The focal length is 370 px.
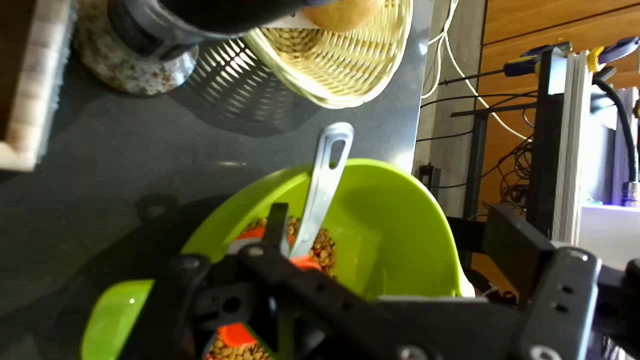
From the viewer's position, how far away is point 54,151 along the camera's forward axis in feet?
0.57

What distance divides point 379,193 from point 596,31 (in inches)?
72.87

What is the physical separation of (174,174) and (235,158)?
0.04m

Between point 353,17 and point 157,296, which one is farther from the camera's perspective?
point 353,17

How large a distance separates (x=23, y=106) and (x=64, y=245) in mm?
102

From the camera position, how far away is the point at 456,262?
22.9 centimetres

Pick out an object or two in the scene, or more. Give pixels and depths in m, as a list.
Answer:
- green bowl [400,215]: 0.235 m
- grey handle [320,195]: 0.167 m

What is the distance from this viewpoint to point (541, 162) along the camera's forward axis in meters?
0.54

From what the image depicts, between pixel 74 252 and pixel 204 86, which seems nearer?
pixel 74 252

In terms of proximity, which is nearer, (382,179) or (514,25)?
(382,179)

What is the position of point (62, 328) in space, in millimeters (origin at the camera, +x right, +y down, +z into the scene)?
(-124, 72, 177)

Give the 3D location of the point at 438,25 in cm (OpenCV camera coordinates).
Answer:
(58.9, -77.4, 183.7)

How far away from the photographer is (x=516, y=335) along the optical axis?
0.246 ft

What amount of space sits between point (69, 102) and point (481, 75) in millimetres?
2016

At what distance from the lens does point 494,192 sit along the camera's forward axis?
1761 mm

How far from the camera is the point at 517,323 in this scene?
0.261 feet

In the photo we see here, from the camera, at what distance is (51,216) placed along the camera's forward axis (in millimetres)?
174

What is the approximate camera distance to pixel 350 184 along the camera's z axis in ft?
0.76
